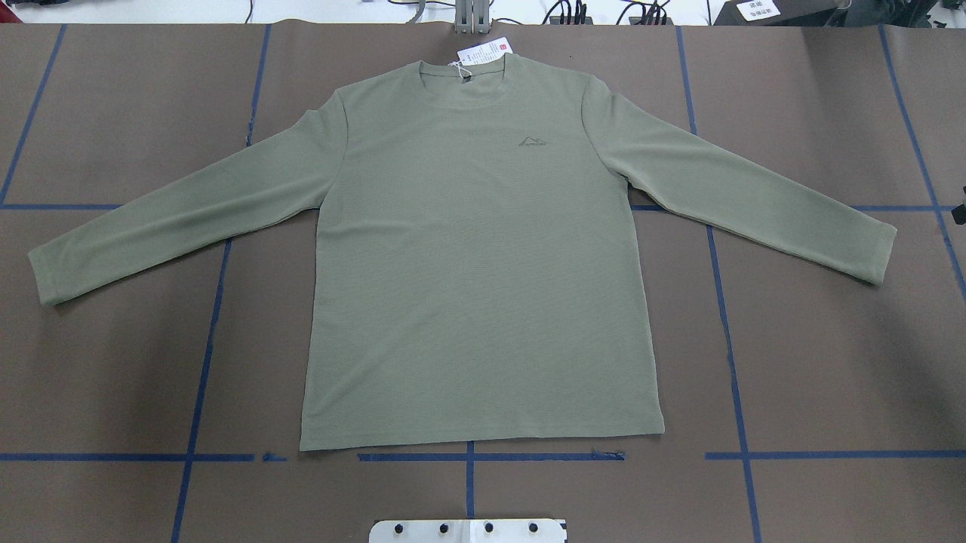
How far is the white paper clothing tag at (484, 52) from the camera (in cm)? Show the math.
Real size ≈ 10.3 cm
Endpoints: (459, 60), (509, 44)
Apparent size = √((509 - 459)² + (60 - 44)²) = 52 px
Focal length ≈ 530 px
Distance = focal length · real size / apparent size = 530 · 10.3 / 52 = 105.0 cm
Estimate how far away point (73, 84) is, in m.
0.981
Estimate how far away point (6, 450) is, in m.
0.744
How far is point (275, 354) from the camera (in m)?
0.807
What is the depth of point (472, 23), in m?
1.004
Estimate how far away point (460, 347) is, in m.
0.810
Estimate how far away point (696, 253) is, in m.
0.871
